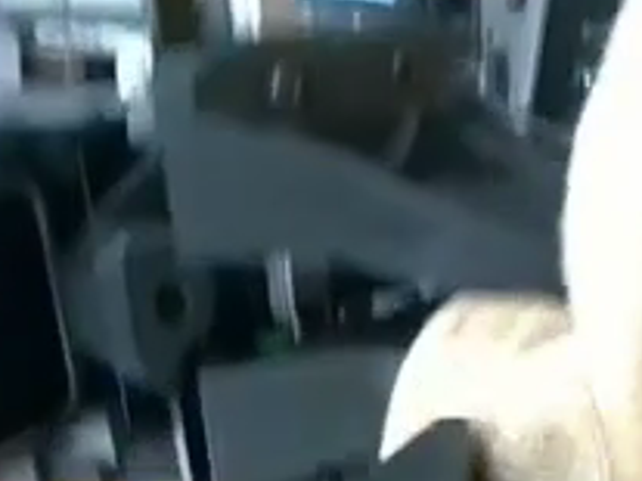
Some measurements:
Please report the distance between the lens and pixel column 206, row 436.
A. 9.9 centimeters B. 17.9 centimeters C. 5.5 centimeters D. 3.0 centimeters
B

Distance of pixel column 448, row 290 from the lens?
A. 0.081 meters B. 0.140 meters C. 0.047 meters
B

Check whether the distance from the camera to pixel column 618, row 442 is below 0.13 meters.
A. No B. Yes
B

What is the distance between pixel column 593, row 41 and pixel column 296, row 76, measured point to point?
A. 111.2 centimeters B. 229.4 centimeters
A

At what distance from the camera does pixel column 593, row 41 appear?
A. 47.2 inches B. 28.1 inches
A

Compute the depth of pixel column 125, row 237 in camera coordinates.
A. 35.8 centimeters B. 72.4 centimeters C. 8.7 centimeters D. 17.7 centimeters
D

